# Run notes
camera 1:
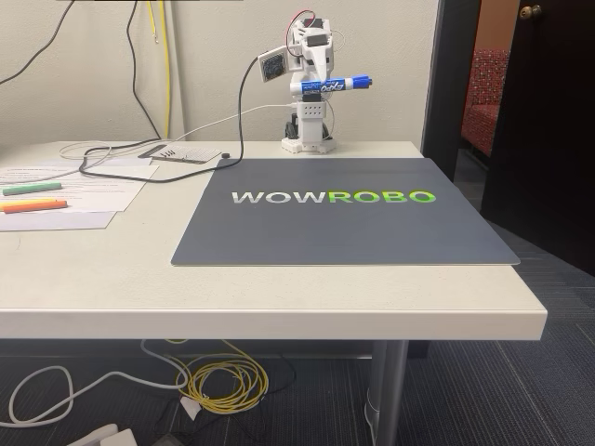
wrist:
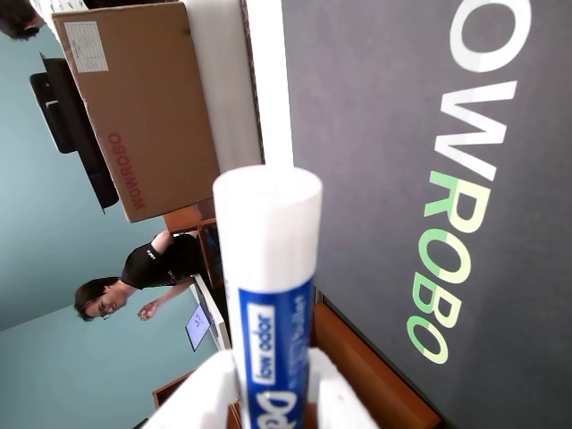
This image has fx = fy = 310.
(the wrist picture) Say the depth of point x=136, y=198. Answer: 58.1 cm
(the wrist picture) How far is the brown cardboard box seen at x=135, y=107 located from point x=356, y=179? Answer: 42.5 cm
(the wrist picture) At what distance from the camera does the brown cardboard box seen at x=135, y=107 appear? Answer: 51.1 cm
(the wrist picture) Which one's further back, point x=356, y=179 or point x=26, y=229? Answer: point x=26, y=229
